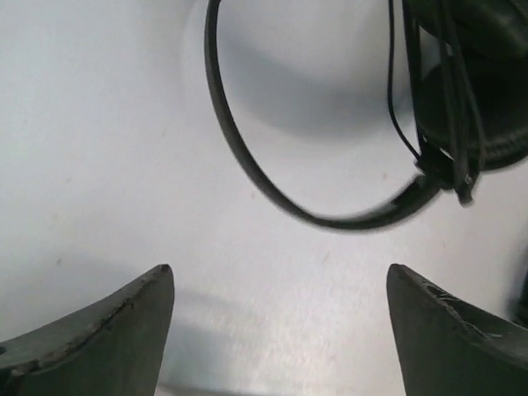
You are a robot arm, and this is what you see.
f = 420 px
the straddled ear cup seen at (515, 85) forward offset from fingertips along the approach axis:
9.2 cm
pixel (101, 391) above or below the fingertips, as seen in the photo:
below
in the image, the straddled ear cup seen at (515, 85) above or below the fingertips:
above
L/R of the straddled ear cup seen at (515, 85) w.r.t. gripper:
right
